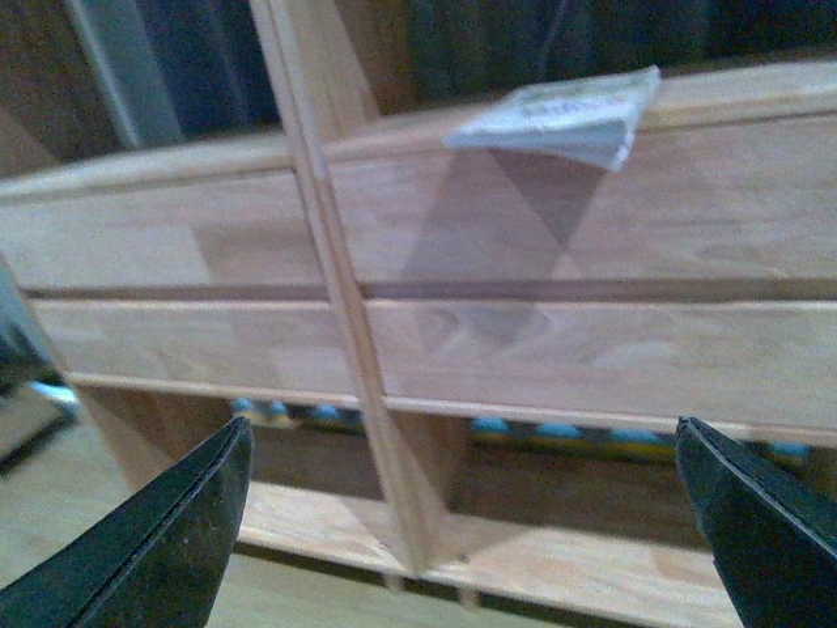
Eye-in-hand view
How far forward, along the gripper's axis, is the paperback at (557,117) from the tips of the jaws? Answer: ~33.6 centimetres
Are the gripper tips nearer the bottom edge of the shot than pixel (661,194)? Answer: Yes
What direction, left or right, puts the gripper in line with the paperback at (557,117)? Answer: Right
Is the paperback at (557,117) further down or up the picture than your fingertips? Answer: Up
